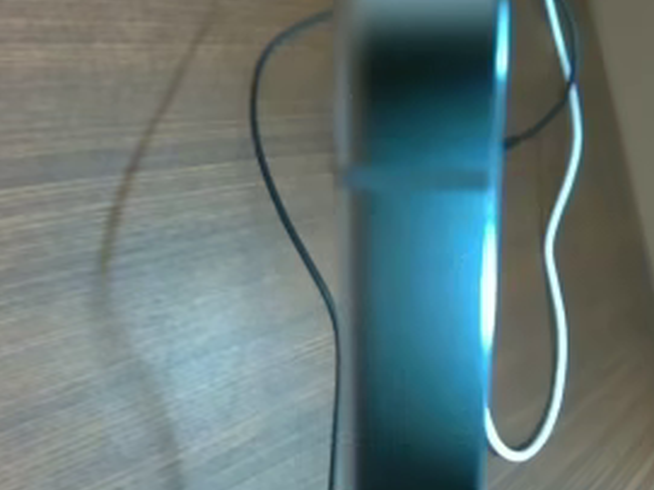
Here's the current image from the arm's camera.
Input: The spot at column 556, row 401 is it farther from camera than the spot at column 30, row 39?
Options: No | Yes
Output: Yes
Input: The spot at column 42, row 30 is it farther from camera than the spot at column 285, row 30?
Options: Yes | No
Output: No
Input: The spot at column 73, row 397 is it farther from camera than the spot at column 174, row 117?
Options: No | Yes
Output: No
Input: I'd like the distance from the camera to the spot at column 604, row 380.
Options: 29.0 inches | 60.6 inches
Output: 29.0 inches
